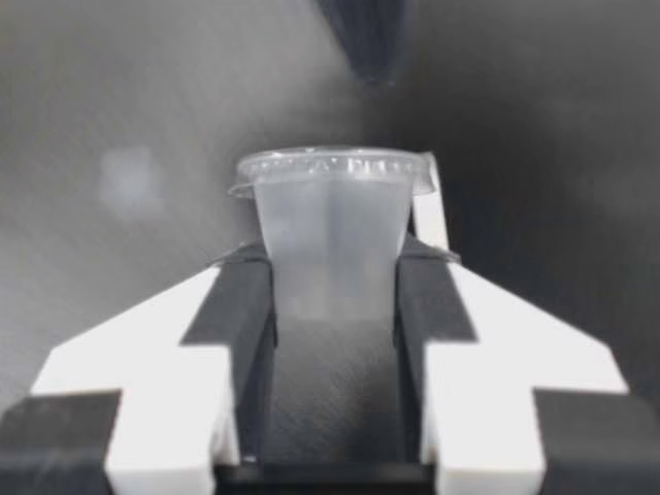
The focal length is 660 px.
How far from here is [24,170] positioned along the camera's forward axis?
0.799 ft

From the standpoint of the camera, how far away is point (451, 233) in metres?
0.202

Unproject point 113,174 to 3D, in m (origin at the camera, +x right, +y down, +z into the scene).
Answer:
(-0.076, -0.029, 0.235)

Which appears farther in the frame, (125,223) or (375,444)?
(125,223)

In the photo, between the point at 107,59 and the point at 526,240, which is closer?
the point at 526,240

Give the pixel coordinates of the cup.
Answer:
[331, 207]

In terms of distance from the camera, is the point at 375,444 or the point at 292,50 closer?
the point at 375,444

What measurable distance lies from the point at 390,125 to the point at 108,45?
0.390ft

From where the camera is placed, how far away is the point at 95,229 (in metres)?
0.228

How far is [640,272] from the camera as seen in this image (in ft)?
0.613

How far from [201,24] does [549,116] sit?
0.133m

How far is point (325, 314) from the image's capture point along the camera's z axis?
0.344 feet

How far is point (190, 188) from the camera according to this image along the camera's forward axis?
0.227 metres

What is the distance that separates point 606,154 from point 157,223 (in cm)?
14.7

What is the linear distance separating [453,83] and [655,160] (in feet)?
0.222

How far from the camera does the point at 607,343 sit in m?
0.182

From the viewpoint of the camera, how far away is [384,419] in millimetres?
186

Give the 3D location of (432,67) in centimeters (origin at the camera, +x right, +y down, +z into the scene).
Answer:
(3.6, -6.5, 22.4)
